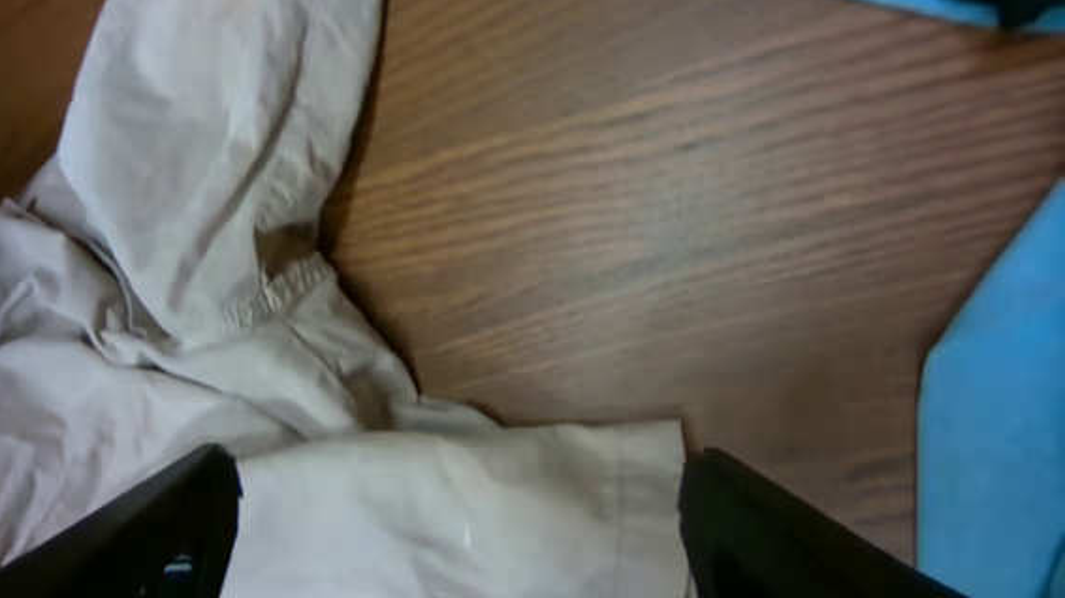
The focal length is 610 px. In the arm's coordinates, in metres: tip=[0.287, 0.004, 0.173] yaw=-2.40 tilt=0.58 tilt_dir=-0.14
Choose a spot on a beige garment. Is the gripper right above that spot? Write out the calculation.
Beige garment: at (151, 331)
Spot straight below the gripper: (624, 342)
Offset right in the picture ≈ -0.230 m
Offset up in the picture ≈ -0.002 m
Picture right, in the arm's axes = (cos(yaw), sin(yaw)) = (cos(-2.40), sin(-2.40)) = (-0.737, -0.675)
Picture up, in the arm's axes = (-sin(yaw), cos(yaw)) = (0.675, -0.737)
Move = offset right * picture right + offset up * picture up = -0.230 * (-0.737, -0.675) + (-0.002) * (0.675, -0.737) = (0.168, 0.157) m
Target = tip + move = (0.287, 0.004) + (0.168, 0.157) = (0.455, 0.161) m
Length of the move = sqrt(0.168^2 + 0.157^2) = 0.230 m
Lined up (within 0.02 m)? 0.230 >= 0.02, so no
